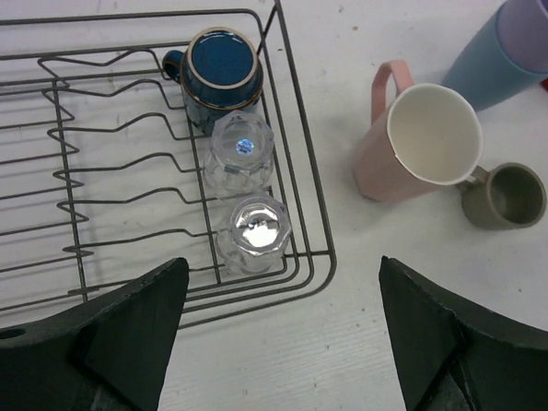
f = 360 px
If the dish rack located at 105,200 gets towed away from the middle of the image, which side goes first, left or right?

left

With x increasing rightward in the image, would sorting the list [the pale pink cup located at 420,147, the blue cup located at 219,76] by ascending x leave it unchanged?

no

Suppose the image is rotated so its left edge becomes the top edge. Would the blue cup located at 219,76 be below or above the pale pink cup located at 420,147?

above

